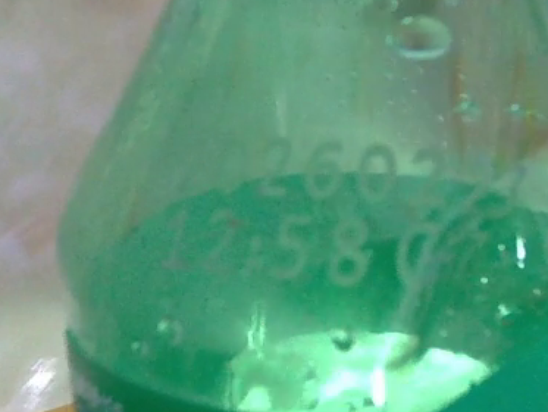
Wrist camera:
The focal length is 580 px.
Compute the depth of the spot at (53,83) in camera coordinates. roughly 15.3cm
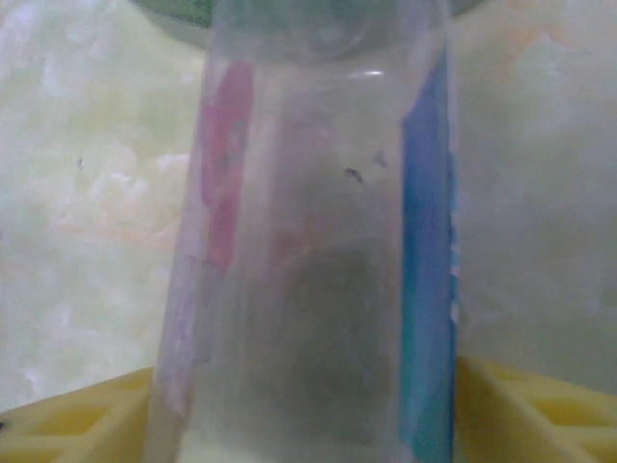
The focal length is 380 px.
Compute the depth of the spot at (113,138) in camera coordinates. roughly 14.8cm
